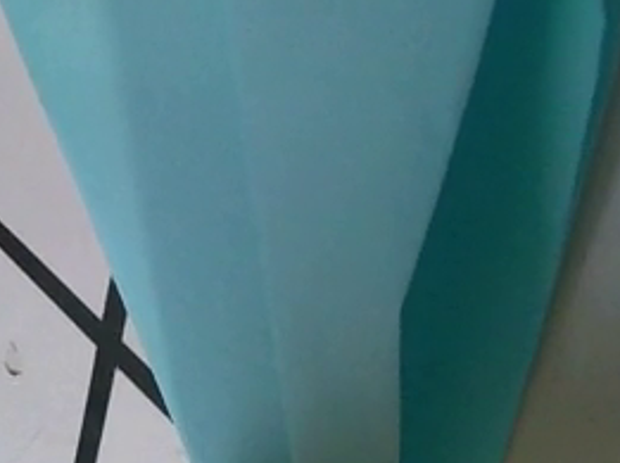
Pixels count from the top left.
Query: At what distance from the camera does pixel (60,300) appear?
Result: 115 mm
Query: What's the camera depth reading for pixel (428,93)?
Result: 70 mm
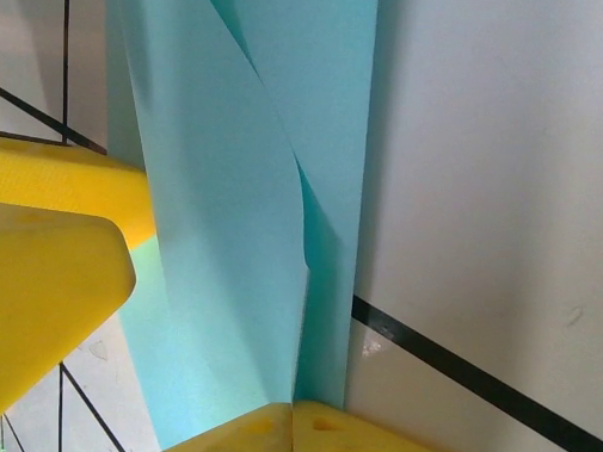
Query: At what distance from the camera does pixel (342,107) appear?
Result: 80 mm
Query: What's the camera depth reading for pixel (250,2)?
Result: 92 mm
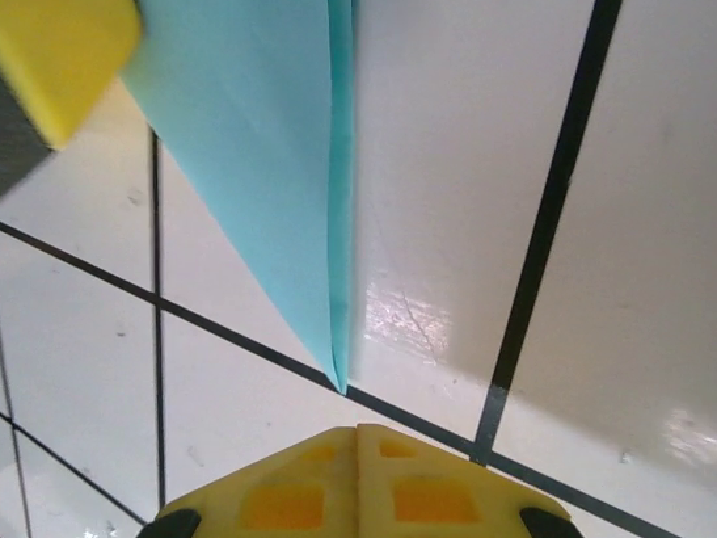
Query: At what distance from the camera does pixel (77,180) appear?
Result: 155 mm
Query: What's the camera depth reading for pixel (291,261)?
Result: 122 mm
